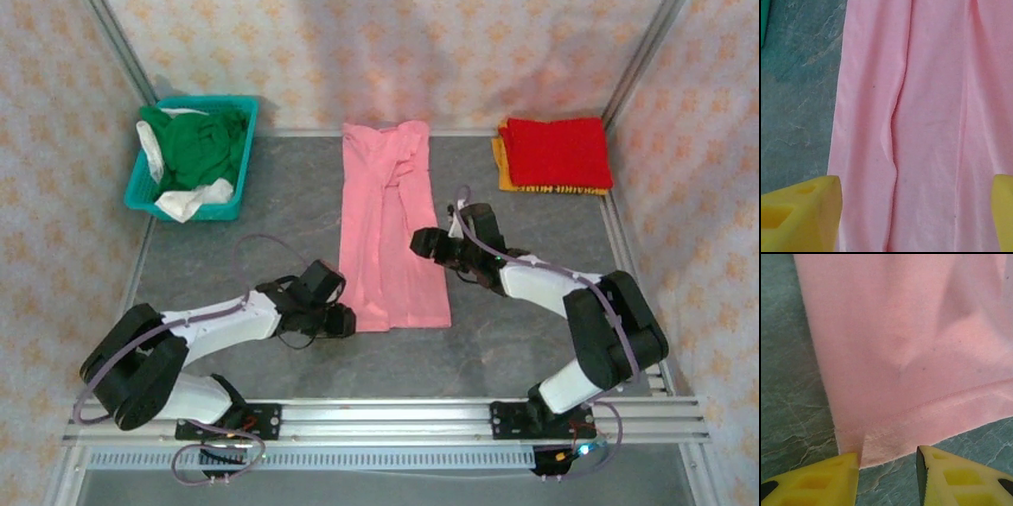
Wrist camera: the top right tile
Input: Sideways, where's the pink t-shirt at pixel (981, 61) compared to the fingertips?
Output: 4.2 centimetres to the right.
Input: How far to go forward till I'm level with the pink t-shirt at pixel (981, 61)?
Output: About 9.4 centimetres.
